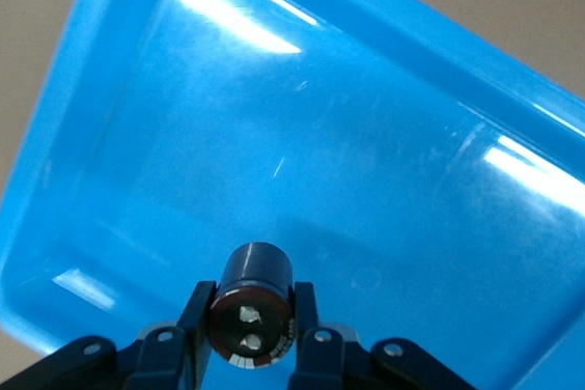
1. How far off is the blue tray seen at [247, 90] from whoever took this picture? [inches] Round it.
8 in
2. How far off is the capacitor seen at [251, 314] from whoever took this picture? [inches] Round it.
5 in
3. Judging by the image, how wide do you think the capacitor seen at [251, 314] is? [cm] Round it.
3 cm
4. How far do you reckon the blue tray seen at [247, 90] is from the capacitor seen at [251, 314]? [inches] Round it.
5 in
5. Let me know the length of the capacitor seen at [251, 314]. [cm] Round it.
5 cm
